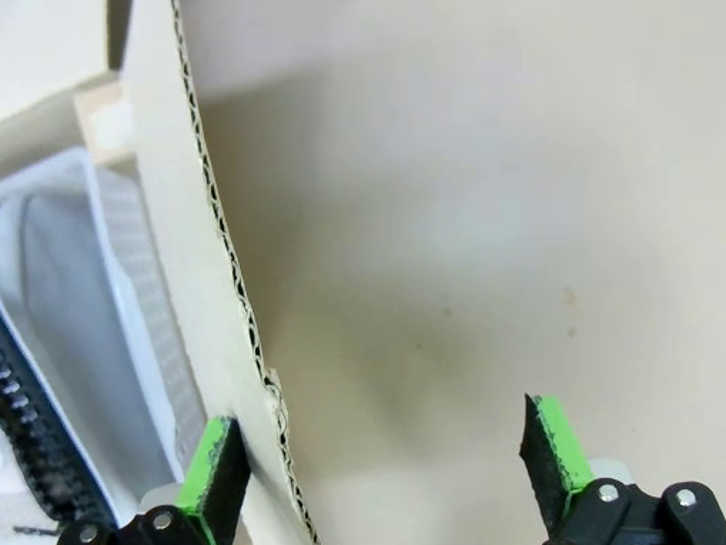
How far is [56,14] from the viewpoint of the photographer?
0.644ft

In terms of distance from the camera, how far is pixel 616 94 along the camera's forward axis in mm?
296

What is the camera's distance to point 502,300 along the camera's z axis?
1.019 feet

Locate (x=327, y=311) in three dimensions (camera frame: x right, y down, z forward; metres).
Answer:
(-0.021, 0.024, 0.313)

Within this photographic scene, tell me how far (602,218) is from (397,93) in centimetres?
14.9

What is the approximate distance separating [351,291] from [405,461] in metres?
0.12

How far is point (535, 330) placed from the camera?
31.2 centimetres

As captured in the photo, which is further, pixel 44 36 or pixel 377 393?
pixel 377 393

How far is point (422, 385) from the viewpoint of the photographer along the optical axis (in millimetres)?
317

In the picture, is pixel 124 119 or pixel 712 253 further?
pixel 712 253

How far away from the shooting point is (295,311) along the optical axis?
1.027 ft

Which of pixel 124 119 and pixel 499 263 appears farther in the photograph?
pixel 499 263

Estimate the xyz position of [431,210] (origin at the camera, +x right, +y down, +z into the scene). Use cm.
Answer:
(4.0, -3.7, 30.6)

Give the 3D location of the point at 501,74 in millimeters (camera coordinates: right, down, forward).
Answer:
(84, -122, 297)

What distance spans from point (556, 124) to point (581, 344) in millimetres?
140

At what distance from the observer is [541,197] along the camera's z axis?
0.30 metres

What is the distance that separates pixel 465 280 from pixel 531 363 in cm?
6.9

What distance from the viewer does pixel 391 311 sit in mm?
312

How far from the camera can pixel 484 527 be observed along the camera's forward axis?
32.7 cm

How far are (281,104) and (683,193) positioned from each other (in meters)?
0.27

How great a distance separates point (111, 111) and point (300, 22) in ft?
0.48
